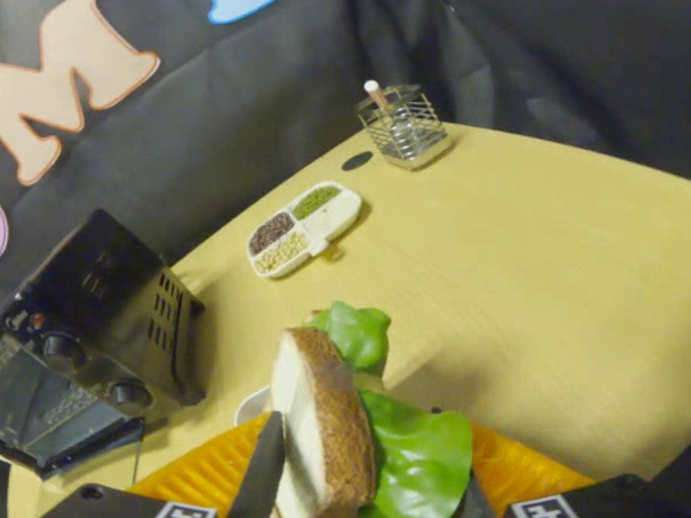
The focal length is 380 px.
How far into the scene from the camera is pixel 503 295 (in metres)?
0.244

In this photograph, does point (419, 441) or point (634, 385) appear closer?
point (419, 441)

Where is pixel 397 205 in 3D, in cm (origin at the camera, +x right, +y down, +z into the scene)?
(5.8, -6.9, 41.8)

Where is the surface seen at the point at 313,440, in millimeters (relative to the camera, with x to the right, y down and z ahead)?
(-10, 61, 98)

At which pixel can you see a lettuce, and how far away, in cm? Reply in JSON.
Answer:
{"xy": [418, 477], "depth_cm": 8.5}

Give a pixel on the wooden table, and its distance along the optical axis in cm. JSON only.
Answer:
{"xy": [590, 300], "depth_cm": 19.8}

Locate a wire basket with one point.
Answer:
[402, 125]

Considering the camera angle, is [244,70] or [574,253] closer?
[574,253]

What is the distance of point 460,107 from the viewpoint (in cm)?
75.4

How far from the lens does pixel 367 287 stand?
0.328 metres

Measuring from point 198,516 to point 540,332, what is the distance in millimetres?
211

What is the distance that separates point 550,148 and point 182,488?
43.6 cm

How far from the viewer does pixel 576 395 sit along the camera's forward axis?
159 mm

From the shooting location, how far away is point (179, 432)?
29.4 cm

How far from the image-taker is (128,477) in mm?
269

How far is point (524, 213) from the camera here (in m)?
0.296

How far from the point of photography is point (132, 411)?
26.9 centimetres

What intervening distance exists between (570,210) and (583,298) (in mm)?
104

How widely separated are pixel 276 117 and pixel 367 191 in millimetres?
298

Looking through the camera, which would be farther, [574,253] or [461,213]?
[461,213]
